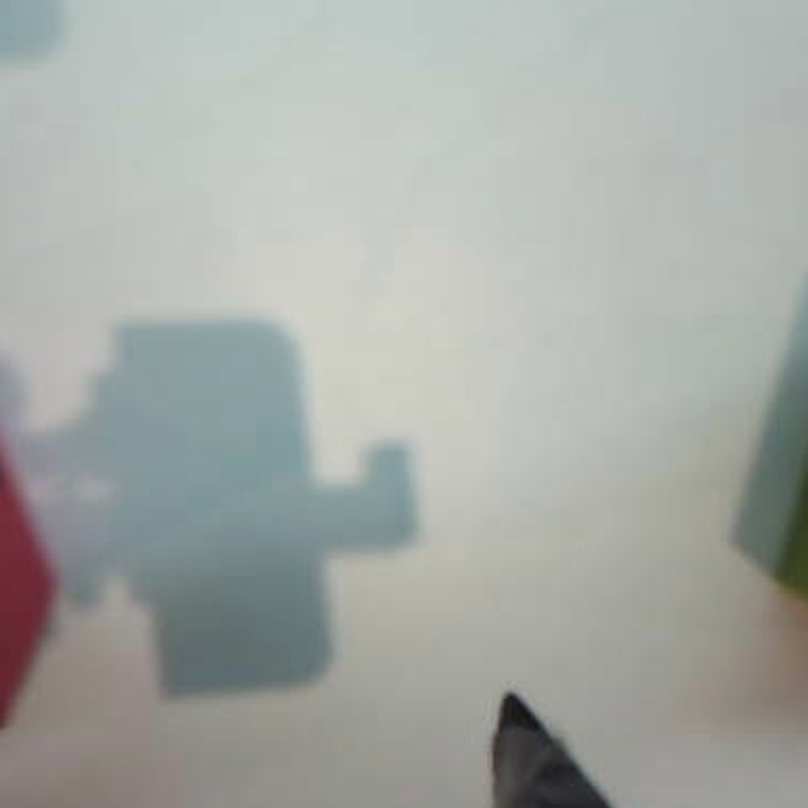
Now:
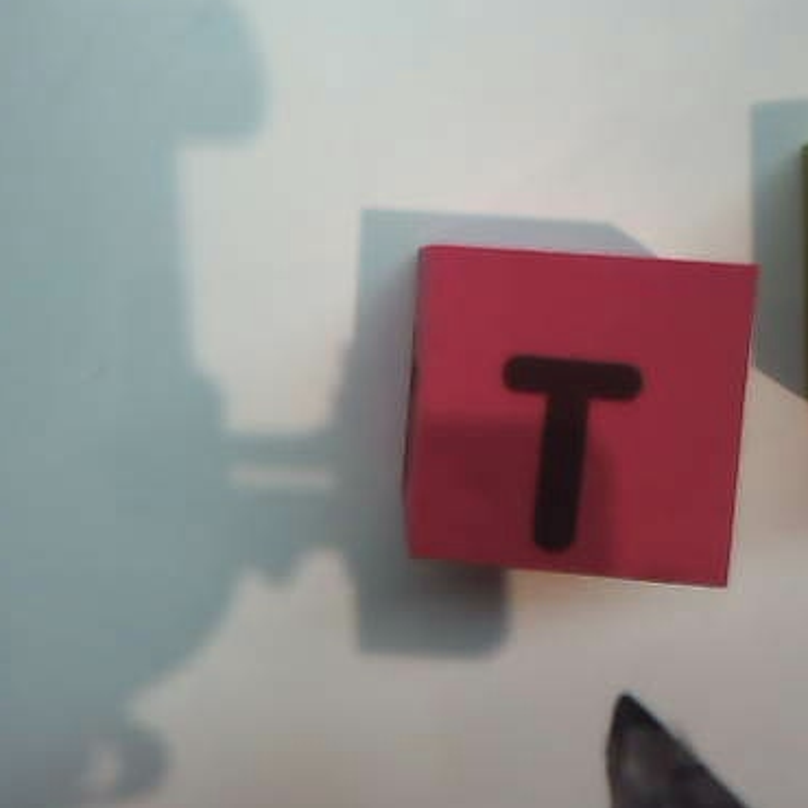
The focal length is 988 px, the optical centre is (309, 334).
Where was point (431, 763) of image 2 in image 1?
out of view
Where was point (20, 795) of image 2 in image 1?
out of view
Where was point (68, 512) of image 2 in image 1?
hidden
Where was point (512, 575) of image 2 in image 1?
hidden
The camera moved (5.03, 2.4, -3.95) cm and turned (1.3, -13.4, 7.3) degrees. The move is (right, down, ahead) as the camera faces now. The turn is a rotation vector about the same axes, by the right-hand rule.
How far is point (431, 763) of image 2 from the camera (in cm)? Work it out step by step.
In image 1: out of view, so can't triangulate
Depth ≈ 21.4 cm
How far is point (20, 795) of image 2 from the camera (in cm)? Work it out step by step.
In image 1: out of view, so can't triangulate
Depth ≈ 22.3 cm
